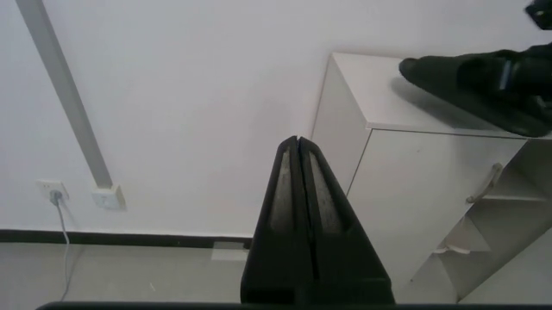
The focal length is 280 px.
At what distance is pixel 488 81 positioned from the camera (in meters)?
0.295

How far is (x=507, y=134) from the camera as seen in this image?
15.79 inches

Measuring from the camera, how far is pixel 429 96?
462 millimetres

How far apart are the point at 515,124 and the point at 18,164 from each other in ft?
3.537

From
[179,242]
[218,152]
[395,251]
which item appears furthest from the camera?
[179,242]

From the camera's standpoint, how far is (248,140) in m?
0.744

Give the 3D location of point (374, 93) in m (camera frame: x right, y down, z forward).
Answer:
(0.160, -0.104, 0.447)

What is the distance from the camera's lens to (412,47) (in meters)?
0.603

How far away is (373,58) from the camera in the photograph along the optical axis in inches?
22.84

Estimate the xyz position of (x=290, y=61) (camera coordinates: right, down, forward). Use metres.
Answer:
(0.036, -0.212, 0.613)

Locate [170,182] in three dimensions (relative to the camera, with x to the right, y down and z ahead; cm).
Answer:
(-30.6, 6.8, 83.4)

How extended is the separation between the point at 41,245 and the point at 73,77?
2.344 ft

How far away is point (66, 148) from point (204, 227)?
18.61 inches

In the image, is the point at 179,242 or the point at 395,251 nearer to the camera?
the point at 395,251

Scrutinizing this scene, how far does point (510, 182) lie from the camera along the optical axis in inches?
25.83

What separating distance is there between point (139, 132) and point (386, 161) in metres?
0.595

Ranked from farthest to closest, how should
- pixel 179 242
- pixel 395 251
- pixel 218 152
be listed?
1. pixel 179 242
2. pixel 218 152
3. pixel 395 251

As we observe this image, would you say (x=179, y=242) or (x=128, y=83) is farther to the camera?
(x=179, y=242)

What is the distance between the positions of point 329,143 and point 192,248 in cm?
71.6

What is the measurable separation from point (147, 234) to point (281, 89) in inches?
27.80

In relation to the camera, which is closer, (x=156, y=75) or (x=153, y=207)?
(x=156, y=75)

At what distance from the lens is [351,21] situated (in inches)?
22.26

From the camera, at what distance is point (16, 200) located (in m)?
0.868
